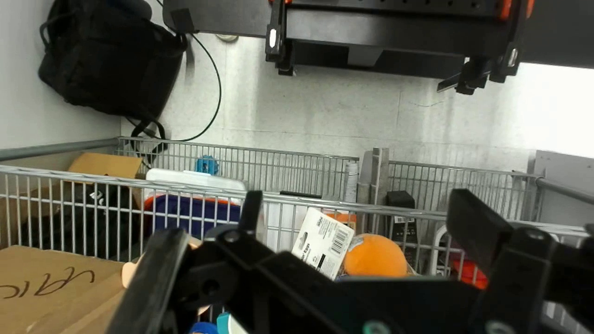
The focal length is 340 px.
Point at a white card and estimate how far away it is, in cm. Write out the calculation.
Pixel: (325, 238)
Edges: (298, 233), (345, 253)
Apparent size = √((345 − 298)² + (253 − 233)²) = 51 px
Actual size ≈ 7.5 cm
Distance from the camera = focal length × actual size ÷ apparent size = 340 × 7.5 ÷ 51 = 50.0 cm
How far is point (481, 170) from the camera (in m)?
1.033
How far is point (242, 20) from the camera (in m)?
0.437
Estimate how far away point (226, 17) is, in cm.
43.9
